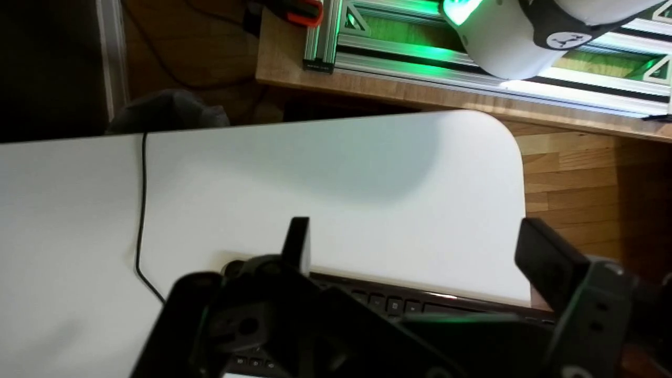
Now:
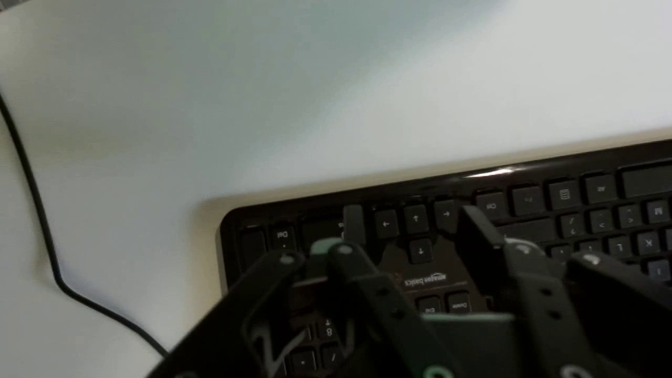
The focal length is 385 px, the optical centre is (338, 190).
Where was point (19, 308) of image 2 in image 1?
[109, 274]
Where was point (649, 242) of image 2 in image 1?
hidden
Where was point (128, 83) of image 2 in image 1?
[208, 184]
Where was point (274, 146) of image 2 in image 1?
[266, 236]
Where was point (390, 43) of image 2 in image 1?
[338, 206]
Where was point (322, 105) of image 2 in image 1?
hidden
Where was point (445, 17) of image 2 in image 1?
[368, 203]
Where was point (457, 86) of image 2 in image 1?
[363, 236]
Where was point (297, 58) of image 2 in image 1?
[292, 198]
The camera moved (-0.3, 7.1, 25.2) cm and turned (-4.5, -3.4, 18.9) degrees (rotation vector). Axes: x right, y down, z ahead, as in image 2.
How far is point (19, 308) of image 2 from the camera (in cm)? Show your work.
Match in image 1: (109, 274)
Lens distortion: small
With the camera's turn undone = (109, 274) rotated by (4.5, 3.4, -18.9) degrees = (175, 303)
Parallax in x = 175 - 19 = 156 px
Pixels from centre = 175 - 338 = -163 px
Depth = (focal length * move right - pixels from centre * move ahead) / parallax = (385 * (-0.3) - (-163) * 25.2) / 156 = (-115.5 - (-4107.6)) / 156 = 3992.1 / 156 = 25.6 cm
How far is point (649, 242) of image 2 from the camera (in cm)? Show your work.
Match in image 1: hidden, so can't triangulate
Estimated depth: about 24.7 cm
